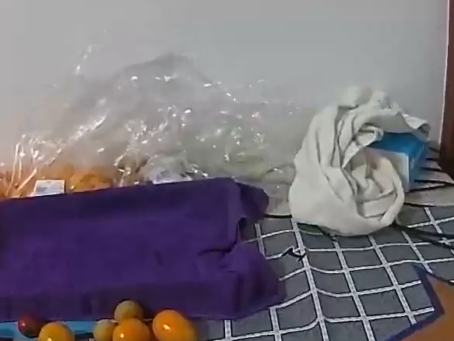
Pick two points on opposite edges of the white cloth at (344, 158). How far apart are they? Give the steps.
Actual span ≈ 13.5 cm
Opposite edges: (302, 143), (405, 180)
Apparent span = √((405 - 302)² + (180 - 143)²) = 109 px
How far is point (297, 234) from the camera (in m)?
0.544
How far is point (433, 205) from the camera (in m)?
0.594
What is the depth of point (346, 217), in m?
0.521
